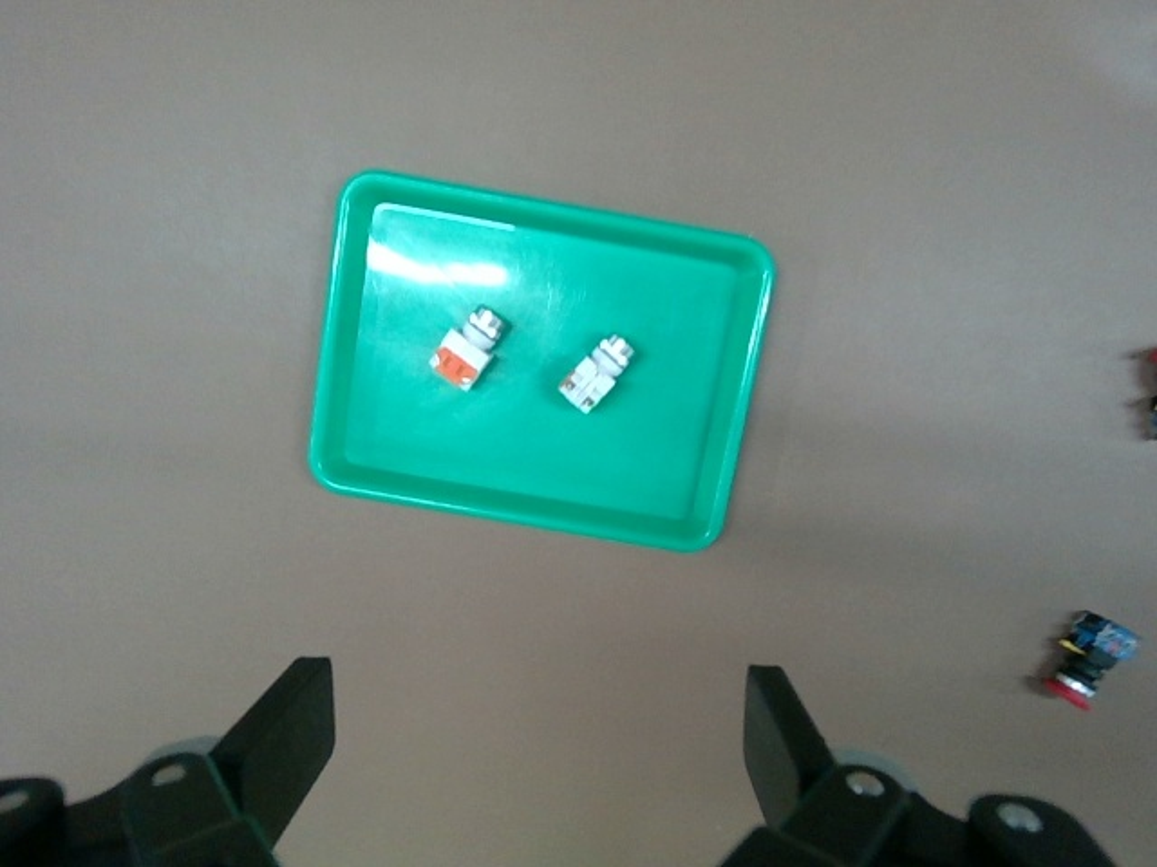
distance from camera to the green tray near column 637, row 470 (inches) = 23.1
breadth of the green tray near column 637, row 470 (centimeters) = 33.7
